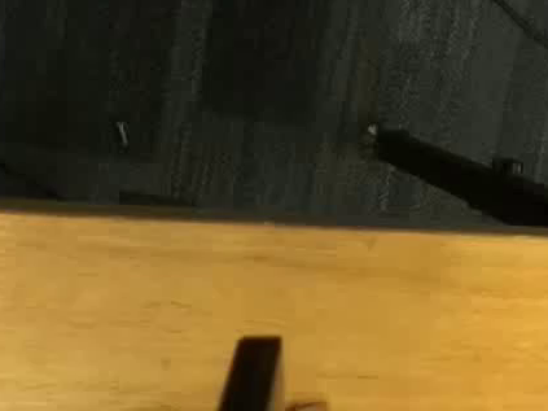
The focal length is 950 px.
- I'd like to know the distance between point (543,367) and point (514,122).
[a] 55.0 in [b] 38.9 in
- b
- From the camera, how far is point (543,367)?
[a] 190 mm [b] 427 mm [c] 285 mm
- b
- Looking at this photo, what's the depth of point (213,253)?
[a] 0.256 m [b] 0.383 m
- b
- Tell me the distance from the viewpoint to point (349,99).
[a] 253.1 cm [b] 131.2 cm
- b
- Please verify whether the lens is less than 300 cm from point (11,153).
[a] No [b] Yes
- b
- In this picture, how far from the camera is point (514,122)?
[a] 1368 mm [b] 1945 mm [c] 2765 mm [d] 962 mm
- a
